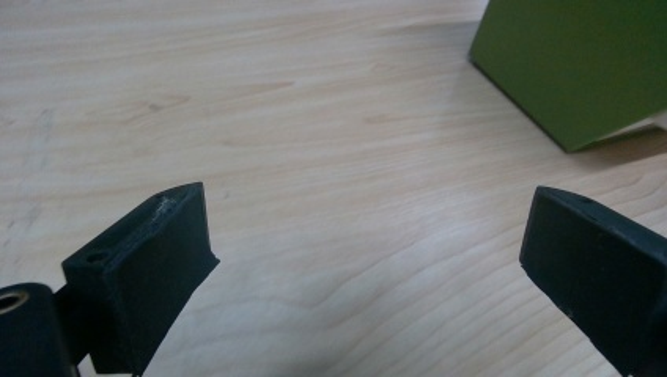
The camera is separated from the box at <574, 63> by 20cm.
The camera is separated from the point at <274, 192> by 18cm.
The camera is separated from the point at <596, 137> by 20cm.
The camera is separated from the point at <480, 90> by 26cm.
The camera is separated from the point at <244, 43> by 28cm.
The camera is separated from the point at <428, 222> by 18cm.
